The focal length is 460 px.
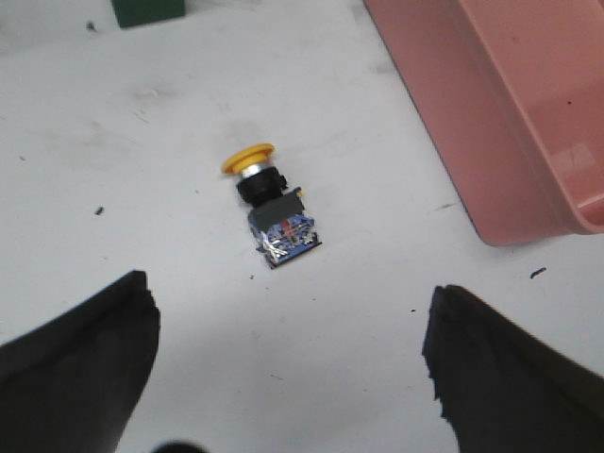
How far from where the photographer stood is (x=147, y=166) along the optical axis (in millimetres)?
308

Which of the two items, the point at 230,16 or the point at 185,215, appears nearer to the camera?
the point at 185,215

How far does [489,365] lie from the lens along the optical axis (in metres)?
0.09

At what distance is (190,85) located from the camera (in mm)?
330

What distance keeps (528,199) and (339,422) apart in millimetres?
174

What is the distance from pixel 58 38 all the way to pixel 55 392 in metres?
0.32

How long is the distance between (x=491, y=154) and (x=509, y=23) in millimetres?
170

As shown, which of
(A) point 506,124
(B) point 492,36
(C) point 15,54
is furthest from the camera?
(B) point 492,36

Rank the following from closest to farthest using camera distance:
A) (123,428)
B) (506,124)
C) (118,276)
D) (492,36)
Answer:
(123,428)
(506,124)
(118,276)
(492,36)

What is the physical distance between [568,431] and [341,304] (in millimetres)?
241

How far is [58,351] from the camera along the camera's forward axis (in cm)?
7.2

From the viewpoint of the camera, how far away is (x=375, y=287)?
31.2cm

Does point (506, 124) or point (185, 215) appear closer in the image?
point (506, 124)

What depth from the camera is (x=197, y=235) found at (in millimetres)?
302

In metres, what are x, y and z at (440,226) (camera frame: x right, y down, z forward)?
(0.099, 0.015, 0.333)

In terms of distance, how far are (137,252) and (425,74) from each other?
228mm

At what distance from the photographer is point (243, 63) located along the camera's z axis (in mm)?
342

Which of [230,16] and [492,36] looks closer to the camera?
[230,16]

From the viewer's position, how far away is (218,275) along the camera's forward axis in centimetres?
29.7

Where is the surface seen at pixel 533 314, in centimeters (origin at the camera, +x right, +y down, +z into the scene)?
(16.1, 7.6, 32.6)

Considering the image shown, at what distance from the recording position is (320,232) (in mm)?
317

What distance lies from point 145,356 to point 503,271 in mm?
290

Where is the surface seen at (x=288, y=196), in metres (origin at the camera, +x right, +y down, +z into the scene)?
(-0.009, -0.006, 0.290)
